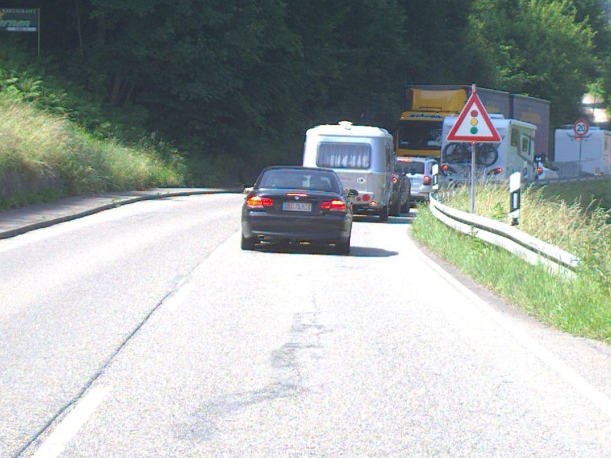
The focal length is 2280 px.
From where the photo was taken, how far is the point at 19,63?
69.7 metres

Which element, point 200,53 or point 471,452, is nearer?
point 471,452

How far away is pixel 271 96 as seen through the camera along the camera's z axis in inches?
2959

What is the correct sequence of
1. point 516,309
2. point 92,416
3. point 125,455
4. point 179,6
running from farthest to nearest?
1. point 179,6
2. point 516,309
3. point 92,416
4. point 125,455

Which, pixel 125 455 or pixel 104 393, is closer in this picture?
pixel 125 455

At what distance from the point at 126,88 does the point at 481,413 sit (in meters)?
61.4

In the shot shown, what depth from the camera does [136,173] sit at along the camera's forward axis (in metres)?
64.2

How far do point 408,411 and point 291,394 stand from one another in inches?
41.4

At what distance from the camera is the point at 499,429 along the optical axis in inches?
506

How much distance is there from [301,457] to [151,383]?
11.8 ft

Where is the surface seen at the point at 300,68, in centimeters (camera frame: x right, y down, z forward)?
(-16, -536, 7679)

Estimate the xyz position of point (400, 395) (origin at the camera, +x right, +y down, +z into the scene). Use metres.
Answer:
(0.60, 1.05, 14.54)

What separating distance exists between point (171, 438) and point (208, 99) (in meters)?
61.6

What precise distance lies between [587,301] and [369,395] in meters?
6.26

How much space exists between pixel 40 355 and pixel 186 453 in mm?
5584

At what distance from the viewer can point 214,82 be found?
7227cm

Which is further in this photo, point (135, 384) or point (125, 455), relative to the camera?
point (135, 384)

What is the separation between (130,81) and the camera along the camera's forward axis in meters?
76.9

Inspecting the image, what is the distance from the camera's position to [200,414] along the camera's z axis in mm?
13312

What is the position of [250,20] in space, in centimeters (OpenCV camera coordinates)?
(-177, -666, 7349)

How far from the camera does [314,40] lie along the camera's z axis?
75154 millimetres

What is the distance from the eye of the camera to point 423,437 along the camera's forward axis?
12431 mm

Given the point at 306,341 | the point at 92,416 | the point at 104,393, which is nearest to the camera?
the point at 92,416
